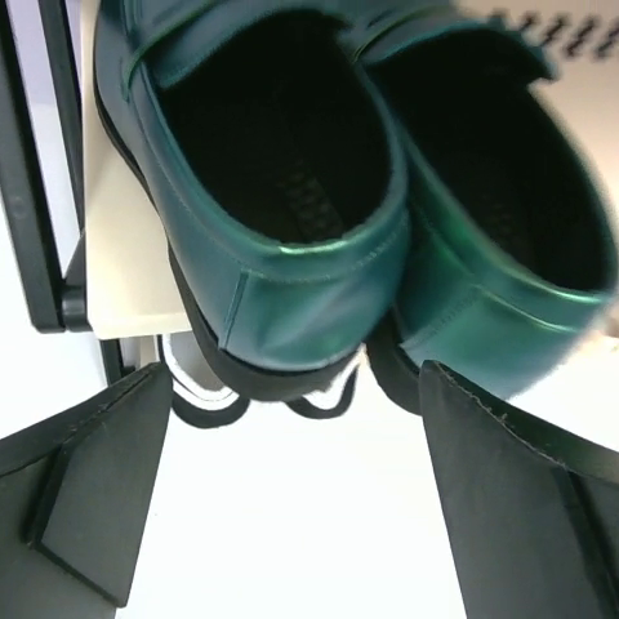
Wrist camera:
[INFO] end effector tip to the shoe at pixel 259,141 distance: 4 inches
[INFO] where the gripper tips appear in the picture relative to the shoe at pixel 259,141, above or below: below
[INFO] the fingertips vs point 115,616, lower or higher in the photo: higher
